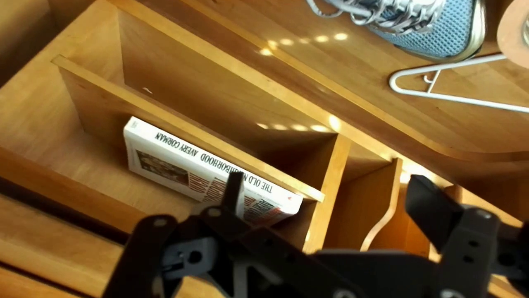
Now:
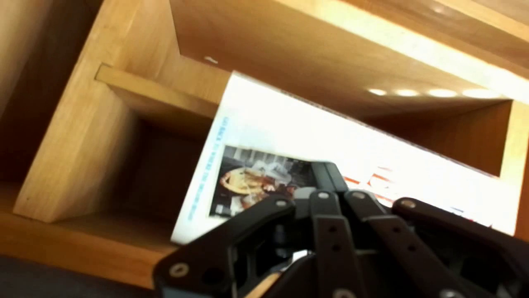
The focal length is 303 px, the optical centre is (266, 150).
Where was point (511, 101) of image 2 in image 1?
[337, 134]
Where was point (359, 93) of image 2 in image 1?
[252, 127]
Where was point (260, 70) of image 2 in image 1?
[183, 102]
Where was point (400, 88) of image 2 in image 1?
[275, 123]
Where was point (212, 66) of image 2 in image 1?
[147, 96]
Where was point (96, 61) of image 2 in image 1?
[55, 52]
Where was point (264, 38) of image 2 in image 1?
[183, 73]
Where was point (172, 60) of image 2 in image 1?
[116, 83]
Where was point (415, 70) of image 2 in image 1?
[278, 106]
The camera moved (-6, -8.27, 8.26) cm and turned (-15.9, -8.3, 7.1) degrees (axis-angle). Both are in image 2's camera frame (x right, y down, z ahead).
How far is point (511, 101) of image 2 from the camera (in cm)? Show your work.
In image 1: (337, 134)
Lens distortion: small
Corrected for the turn = (337, 134) rotated by (15.9, 8.3, -7.1) degrees = (383, 30)
Parallax in x = 383 − 511 = -128 px
Pixels from centre = 383 − 266 = 117 px
Depth = (focal length × move right − pixels from centre × move ahead) / parallax = (303 × (-6) − 117 × 8.26) / (-128) = (-1818 − 966.42) / (-128) = -2784.42 / (-128) = 21.8 cm
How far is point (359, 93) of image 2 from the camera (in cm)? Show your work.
In image 1: (252, 127)
Lens distortion: small
Corrected for the turn = (252, 127) rotated by (15.9, 8.3, -7.1) degrees = (288, 37)
Parallax in x = 288 − 359 = -71 px
Pixels from centre = 288 − 266 = 22 px
Depth = (focal length × move right − pixels from centre × move ahead) / parallax = (303 × (-6) − 22 × 8.26) / (-71) = (-1818 − 181.72) / (-71) = -1999.72 / (-71) = 28.2 cm
